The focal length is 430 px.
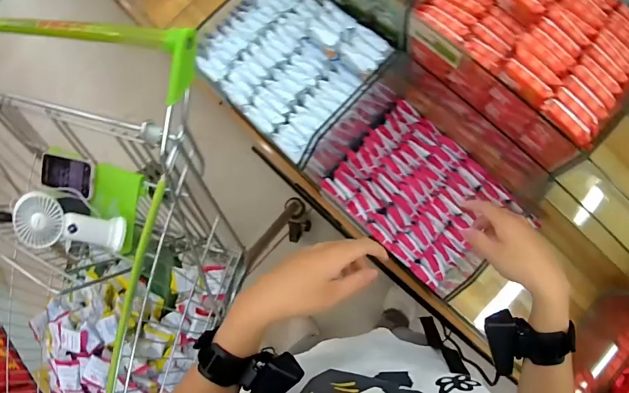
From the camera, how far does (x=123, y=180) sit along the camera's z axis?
2.295ft

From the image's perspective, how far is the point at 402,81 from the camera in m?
0.74

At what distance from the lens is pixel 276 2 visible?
0.70 metres

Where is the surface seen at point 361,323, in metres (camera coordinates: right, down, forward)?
(0.145, 0.407, 1.309)

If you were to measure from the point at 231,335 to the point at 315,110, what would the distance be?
403mm

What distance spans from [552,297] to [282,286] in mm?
254

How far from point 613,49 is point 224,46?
2.012 ft

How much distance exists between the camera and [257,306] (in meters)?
0.37

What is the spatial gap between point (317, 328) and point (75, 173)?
90.5cm

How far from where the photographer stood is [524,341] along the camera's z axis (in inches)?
14.59

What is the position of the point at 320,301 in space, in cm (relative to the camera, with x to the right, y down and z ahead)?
(0.4, 9.5, 37.3)

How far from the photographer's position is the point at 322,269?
14.73 inches

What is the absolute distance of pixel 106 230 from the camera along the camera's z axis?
65.4 cm

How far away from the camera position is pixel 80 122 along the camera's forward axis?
0.59 meters

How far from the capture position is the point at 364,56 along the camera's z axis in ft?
2.00

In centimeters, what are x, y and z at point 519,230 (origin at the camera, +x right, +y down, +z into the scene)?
(20.0, 3.7, 38.1)
